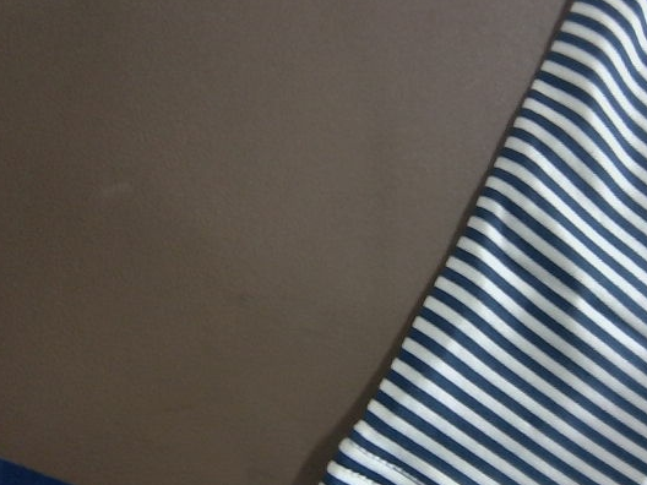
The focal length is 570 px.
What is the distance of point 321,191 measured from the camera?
0.15 meters

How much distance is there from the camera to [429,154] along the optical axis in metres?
0.16

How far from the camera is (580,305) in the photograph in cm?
16.6

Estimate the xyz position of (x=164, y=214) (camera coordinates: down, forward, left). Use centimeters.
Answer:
(-0.7, 14.9, 4.2)

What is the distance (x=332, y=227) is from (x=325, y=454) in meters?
0.06

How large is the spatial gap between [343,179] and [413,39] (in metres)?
0.04

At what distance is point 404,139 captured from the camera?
0.517ft

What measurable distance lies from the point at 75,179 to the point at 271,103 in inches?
2.15

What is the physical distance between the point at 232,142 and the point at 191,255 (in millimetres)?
32

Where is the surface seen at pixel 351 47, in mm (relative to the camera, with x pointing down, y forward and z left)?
(-54, 155, -8)

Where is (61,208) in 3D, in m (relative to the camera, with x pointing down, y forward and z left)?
(-0.009, 0.145, 0.067)

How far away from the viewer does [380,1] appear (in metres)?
0.16

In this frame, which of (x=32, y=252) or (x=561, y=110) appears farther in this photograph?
(x=561, y=110)

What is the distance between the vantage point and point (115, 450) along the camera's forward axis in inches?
5.79

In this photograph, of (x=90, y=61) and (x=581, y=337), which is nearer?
(x=90, y=61)

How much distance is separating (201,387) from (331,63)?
0.09m

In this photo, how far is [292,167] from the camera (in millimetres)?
153

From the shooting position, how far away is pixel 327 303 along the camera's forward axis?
0.508ft

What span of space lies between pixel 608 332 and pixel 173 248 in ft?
0.42

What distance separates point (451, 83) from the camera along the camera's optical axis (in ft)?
0.52

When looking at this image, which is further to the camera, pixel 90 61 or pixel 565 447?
pixel 565 447
